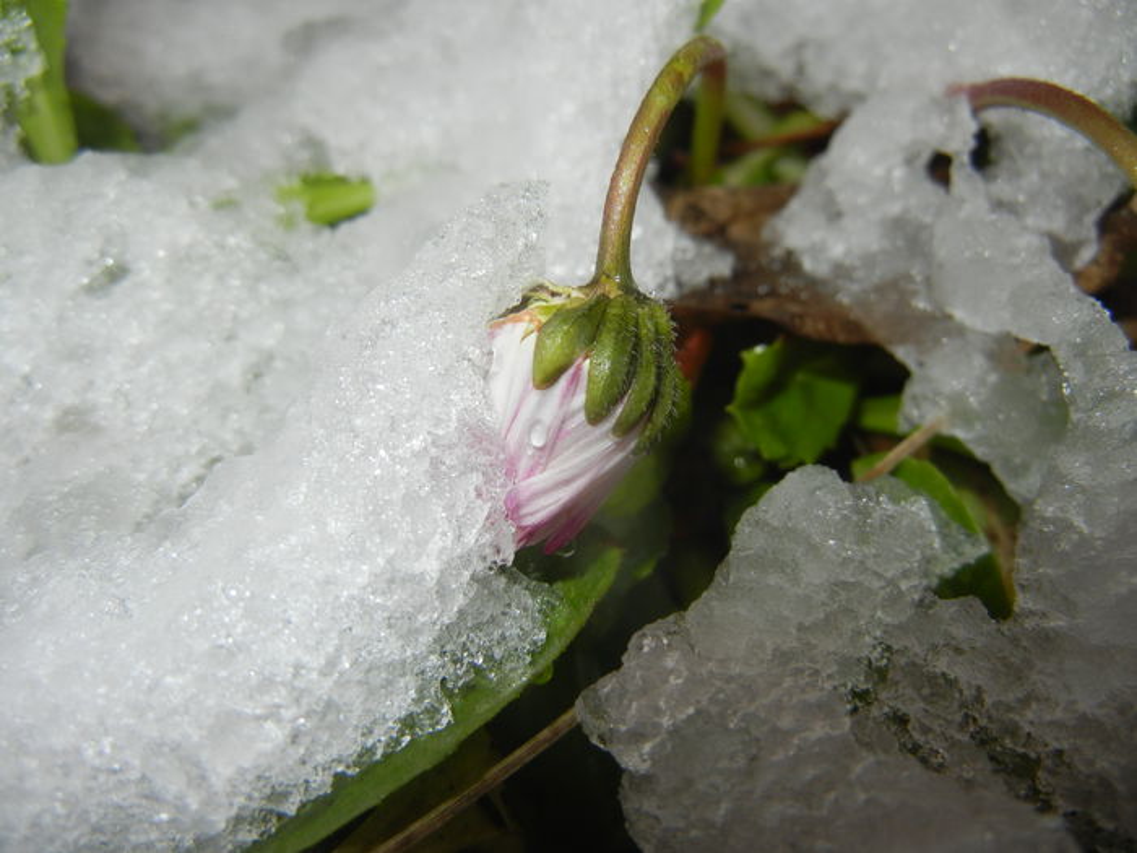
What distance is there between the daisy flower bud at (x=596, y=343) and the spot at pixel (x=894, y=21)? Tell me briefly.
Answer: 38 mm or so.
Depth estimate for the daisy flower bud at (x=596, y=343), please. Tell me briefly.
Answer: Looks like 69 mm.
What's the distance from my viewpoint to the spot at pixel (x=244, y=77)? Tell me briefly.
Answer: Maybe 95 mm.
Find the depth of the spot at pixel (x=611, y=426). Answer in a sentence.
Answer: Its depth is about 70 mm.
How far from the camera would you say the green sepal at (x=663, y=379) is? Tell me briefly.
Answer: About 71 mm.
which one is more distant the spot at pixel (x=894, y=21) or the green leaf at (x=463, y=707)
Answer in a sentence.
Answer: It would be the spot at pixel (x=894, y=21).
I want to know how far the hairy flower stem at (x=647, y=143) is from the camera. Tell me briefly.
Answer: Close to 76 mm.
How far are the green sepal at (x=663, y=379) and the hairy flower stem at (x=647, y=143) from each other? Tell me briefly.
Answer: Somewhere around 15 mm.
